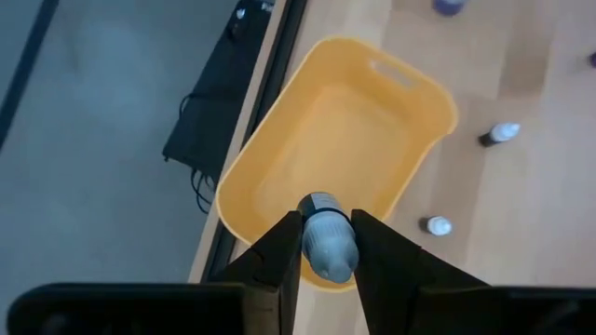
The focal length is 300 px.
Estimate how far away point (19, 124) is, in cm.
121.4
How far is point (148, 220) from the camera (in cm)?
114.3
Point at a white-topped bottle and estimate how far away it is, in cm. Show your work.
Pixel: (504, 131)
Edges: (478, 140), (520, 126)
Size in pixels = sqrt((520 - 478)^2 + (140 - 126)^2) = 44 px
Real size: about 4.5 cm
Distance = focal length * real size / size in pixels = 300 * 4.5 / 44 = 30.7 cm
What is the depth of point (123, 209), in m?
1.15
